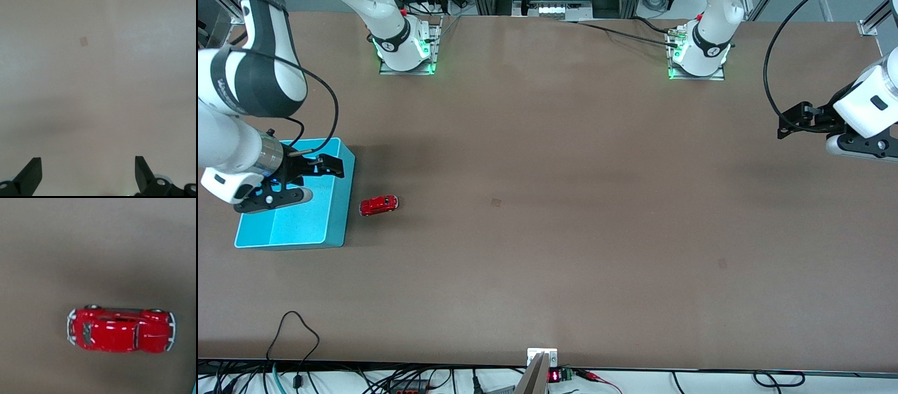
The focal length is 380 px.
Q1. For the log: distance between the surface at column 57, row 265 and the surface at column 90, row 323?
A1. 0.073 m.

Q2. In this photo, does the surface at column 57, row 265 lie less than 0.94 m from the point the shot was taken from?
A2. Yes.

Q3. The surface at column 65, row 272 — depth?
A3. 0.415 m.

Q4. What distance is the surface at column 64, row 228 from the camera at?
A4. 0.405 m.

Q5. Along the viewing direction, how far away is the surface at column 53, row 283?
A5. 0.418 m.

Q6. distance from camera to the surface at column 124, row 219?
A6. 0.398 m.

